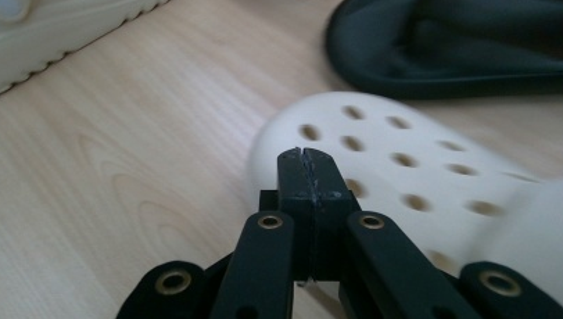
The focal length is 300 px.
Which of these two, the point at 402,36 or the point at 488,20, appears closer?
the point at 488,20

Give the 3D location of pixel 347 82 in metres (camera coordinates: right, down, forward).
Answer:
(0.047, -0.055, 0.214)

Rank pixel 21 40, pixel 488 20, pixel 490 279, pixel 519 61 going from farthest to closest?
1. pixel 21 40
2. pixel 519 61
3. pixel 488 20
4. pixel 490 279

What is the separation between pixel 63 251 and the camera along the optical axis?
18.6 cm

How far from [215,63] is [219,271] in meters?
0.205

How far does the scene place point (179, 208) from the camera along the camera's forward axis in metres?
0.193

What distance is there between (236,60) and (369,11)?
0.108 m

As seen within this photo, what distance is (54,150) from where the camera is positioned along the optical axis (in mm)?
216

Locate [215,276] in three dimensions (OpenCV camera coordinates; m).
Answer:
(-0.014, 0.025, 0.063)

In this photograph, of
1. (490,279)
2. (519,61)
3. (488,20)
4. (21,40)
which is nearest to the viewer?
(490,279)

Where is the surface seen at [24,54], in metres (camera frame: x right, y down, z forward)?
(-0.199, -0.081, 0.228)

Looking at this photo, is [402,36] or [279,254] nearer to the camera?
[279,254]

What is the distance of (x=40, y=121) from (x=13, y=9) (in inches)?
3.06

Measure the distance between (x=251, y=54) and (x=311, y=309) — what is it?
18.8 centimetres

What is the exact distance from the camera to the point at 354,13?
0.733ft

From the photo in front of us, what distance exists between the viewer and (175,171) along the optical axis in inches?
8.04

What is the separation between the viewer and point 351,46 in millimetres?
212

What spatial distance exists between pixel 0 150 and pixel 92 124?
68 millimetres

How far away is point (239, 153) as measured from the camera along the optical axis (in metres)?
0.207

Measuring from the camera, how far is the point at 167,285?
0.188 ft

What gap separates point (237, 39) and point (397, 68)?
129mm

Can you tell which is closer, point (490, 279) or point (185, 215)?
point (490, 279)

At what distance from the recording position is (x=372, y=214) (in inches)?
3.01
